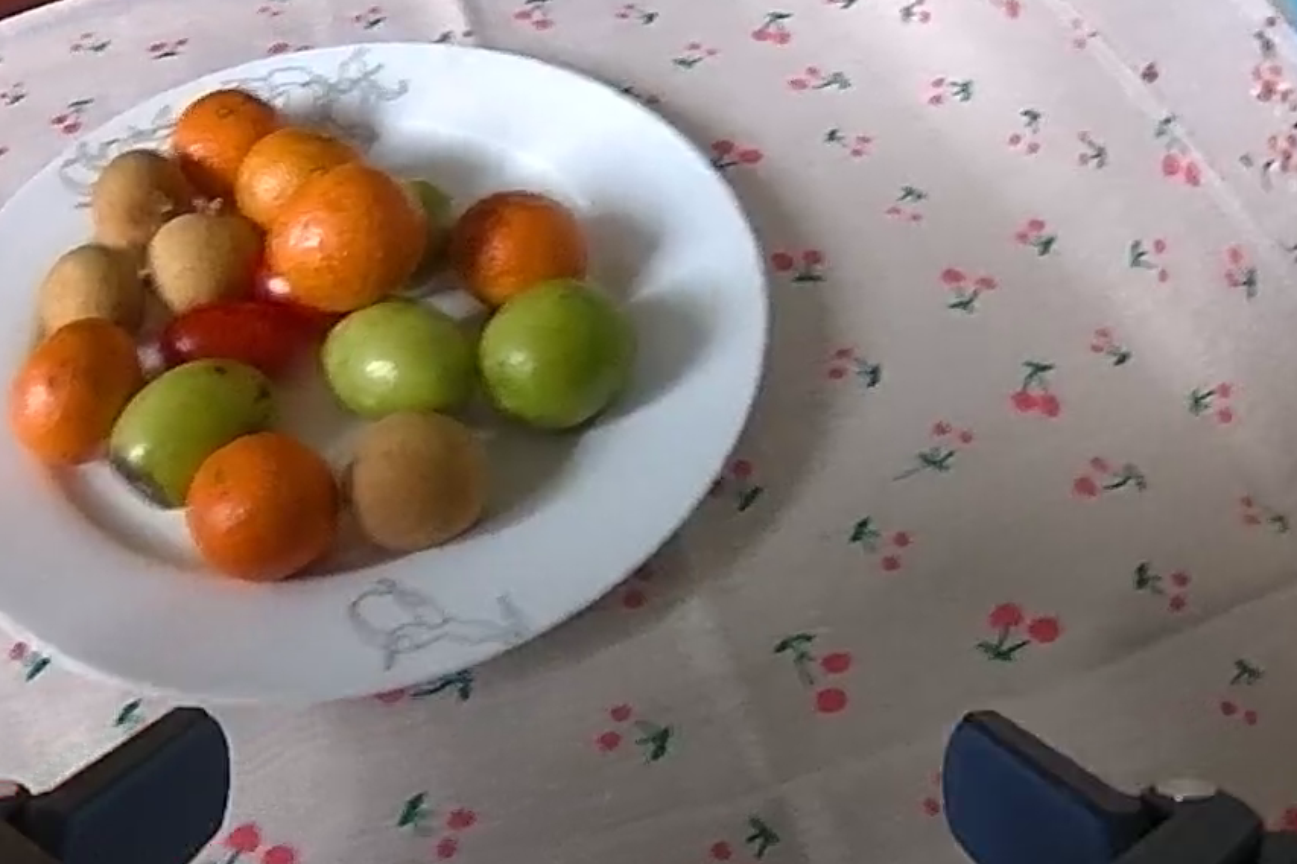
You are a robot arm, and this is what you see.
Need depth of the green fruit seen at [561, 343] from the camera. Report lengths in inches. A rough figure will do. It's roughly 9 inches from the lens.
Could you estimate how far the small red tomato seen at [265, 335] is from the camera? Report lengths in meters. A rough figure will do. Roughly 0.24 meters.
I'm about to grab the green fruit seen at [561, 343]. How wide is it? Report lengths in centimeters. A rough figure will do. My estimate is 3 centimeters.
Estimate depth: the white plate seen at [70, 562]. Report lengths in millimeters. Roughly 215 millimeters from the viewpoint.
